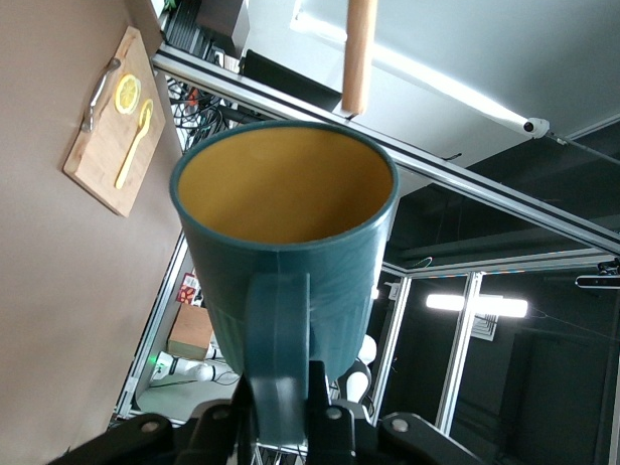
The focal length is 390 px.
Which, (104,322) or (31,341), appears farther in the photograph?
(104,322)

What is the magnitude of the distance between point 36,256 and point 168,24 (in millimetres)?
493

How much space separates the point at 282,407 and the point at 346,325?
3.9cm

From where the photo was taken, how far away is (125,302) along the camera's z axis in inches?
47.62

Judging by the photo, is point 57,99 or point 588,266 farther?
point 588,266

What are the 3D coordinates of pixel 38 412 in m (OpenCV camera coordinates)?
(-0.534, 0.354, 0.758)

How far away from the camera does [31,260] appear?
52.5 centimetres

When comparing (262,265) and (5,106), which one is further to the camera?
(5,106)

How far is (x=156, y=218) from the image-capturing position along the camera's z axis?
124.1 centimetres

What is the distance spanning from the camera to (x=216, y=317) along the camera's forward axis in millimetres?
147

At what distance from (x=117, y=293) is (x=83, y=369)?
20.6cm

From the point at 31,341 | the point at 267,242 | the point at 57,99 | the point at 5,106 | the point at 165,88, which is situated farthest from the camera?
the point at 165,88

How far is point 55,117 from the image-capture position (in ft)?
1.523

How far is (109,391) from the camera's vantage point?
4.727 feet

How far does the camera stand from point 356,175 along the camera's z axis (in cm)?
16.7

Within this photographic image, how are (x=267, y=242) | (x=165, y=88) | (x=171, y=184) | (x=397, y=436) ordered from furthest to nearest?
(x=165, y=88), (x=267, y=242), (x=171, y=184), (x=397, y=436)

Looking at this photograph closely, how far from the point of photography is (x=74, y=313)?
77.2 centimetres

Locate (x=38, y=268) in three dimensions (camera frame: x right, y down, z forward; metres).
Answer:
(-0.388, 0.051, 0.551)

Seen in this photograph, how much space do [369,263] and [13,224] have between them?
488 mm

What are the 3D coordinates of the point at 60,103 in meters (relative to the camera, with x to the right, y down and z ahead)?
(-0.299, -0.155, 0.464)

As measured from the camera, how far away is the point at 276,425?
130 mm

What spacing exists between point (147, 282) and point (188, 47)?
0.972m

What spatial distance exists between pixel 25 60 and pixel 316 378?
16.88 inches
